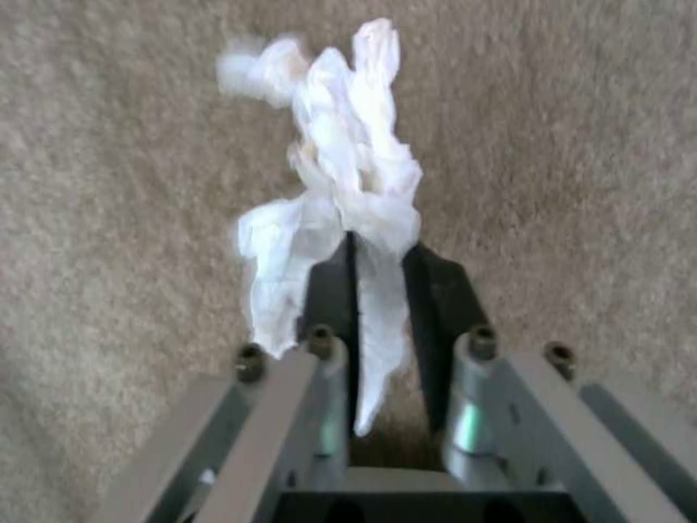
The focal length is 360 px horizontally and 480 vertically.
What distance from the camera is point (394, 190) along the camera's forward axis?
119 mm

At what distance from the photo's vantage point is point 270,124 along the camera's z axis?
13.8 centimetres

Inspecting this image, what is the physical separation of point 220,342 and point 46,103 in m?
0.11

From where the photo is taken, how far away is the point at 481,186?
0.13m

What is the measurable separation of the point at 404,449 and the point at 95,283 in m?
0.18

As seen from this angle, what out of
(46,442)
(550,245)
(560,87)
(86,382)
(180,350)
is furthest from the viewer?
(46,442)

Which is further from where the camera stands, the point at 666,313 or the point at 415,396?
the point at 415,396

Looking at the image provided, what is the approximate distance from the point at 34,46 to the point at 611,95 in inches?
8.60

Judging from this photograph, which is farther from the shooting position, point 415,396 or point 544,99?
point 415,396

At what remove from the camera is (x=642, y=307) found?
0.13 meters

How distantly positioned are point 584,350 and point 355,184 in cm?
10.9

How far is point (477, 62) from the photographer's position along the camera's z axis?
114mm

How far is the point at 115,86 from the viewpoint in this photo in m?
0.15

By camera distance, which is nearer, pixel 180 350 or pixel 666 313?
pixel 666 313

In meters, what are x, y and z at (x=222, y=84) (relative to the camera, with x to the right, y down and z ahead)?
(-0.049, -0.052, 0.136)

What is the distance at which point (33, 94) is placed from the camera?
157 mm

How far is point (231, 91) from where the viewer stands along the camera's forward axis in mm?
136

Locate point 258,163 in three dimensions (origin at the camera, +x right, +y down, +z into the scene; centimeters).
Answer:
(-3.7, -3.1, 14.5)

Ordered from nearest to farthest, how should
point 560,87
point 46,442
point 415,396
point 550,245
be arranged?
point 560,87 < point 550,245 < point 415,396 < point 46,442

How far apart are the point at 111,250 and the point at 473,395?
0.612 ft

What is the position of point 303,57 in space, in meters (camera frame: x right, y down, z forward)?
(-0.016, -0.054, 0.123)

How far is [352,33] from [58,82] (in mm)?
131

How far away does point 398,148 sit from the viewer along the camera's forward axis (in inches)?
4.71
